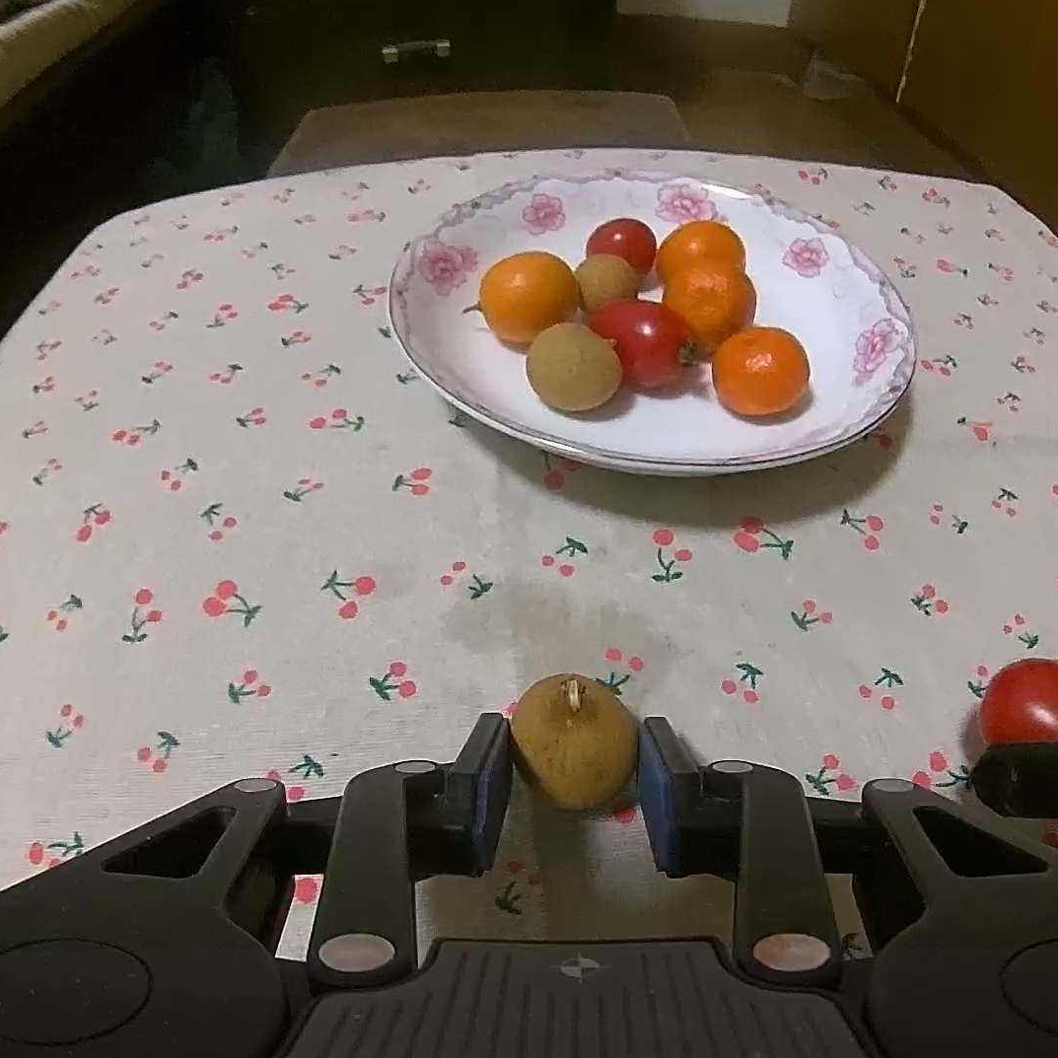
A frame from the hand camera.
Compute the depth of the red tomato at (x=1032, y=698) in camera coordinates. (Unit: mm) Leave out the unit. 145
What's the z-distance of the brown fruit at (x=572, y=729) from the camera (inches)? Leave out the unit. 5.8
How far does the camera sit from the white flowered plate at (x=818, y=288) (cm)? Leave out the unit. 27.9
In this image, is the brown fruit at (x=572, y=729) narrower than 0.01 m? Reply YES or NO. NO.
